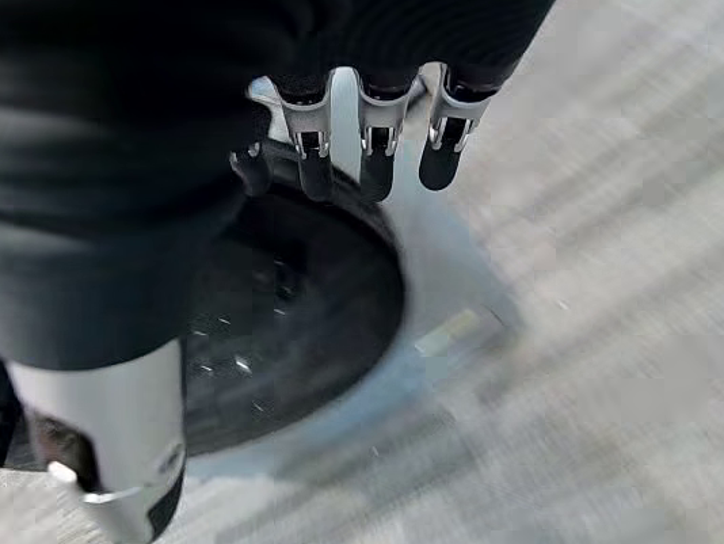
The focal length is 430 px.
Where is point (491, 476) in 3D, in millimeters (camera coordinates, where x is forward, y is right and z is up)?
(565, 170, -271)

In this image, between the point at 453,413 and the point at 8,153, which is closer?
the point at 8,153

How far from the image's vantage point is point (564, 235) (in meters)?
0.646

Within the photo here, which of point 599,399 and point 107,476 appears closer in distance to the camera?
point 107,476

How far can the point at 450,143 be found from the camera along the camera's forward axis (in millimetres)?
159

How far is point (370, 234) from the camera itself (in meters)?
0.347

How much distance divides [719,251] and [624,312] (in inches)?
5.06

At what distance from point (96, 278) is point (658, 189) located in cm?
72.1

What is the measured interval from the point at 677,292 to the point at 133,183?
0.657 m

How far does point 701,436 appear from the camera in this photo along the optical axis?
1.605ft

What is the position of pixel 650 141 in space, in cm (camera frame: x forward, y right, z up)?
(64.2, 40.9, 18.5)

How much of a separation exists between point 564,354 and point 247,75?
61.4cm

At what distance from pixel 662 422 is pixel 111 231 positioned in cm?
62.3

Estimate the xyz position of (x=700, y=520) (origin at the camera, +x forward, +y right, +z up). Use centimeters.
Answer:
(46.0, 35.9, -26.4)

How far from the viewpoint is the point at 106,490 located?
0.206 ft

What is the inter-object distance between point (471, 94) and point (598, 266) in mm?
565

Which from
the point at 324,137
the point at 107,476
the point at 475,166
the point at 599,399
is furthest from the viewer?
the point at 475,166

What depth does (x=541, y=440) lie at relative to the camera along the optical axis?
0.557 meters

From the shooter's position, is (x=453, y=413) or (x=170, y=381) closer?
(x=170, y=381)

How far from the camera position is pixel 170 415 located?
65mm

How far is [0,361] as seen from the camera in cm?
31.4

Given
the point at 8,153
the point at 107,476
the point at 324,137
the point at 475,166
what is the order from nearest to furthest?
the point at 8,153
the point at 107,476
the point at 324,137
the point at 475,166

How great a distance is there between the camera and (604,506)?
0.502 metres
